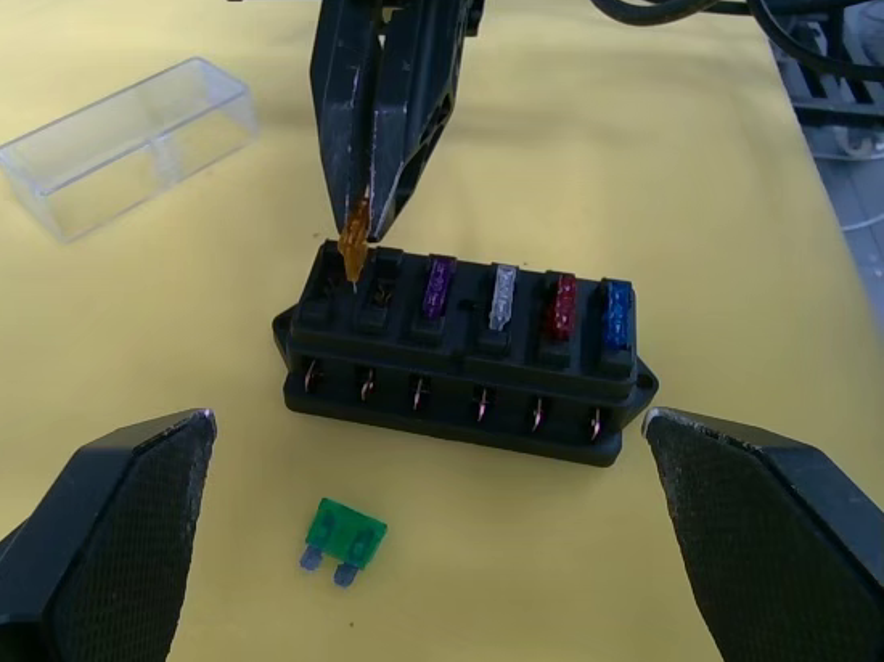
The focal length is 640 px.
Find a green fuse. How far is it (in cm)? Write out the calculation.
Pixel: (343, 532)
Edges: (309, 531), (372, 559)
Size in the image = √((372 - 309)² + (559 - 531)²) = 69 px
Real size ≈ 1.8 cm
Depth = focal length · real size / size in the image = 640 · 1.8 / 69 = 16.7 cm
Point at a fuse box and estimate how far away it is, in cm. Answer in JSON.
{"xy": [495, 355], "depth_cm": 17.0}
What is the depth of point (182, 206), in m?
0.239
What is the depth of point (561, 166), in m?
0.254
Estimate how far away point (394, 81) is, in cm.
14.2
